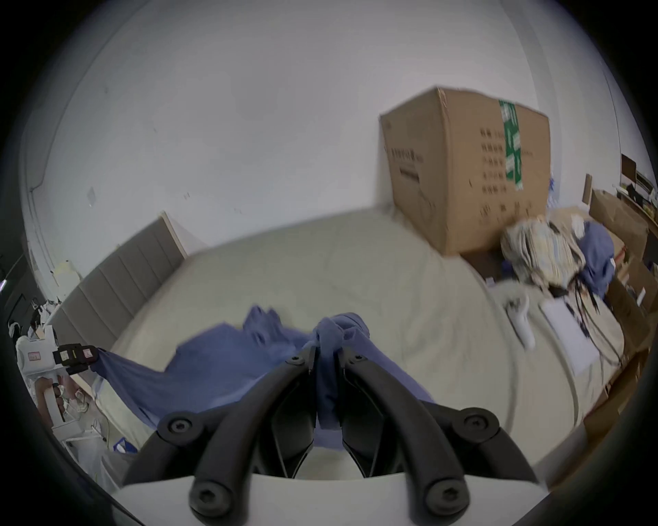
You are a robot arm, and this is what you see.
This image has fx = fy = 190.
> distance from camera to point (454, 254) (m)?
Close to 0.551 m.
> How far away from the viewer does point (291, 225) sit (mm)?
1115 mm, roughly.
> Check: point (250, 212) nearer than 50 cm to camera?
No.
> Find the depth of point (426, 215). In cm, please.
Depth: 63.9 cm.
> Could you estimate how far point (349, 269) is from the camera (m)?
0.617 m, roughly.
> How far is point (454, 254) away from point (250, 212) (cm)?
Estimated: 108.5 cm.
